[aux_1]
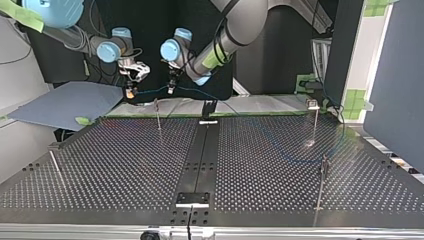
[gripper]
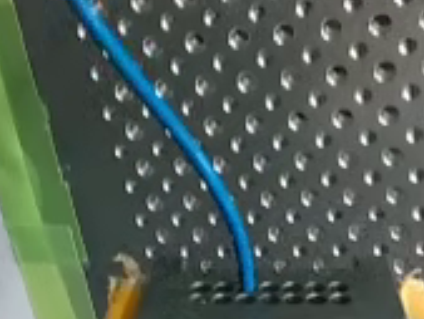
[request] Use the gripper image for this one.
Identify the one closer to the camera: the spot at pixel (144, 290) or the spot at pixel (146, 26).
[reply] the spot at pixel (144, 290)
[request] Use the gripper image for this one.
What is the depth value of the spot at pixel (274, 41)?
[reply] about 32.1 cm
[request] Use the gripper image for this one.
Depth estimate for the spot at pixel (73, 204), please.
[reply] about 39.7 cm
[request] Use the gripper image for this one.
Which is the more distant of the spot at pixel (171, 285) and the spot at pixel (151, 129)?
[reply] the spot at pixel (151, 129)
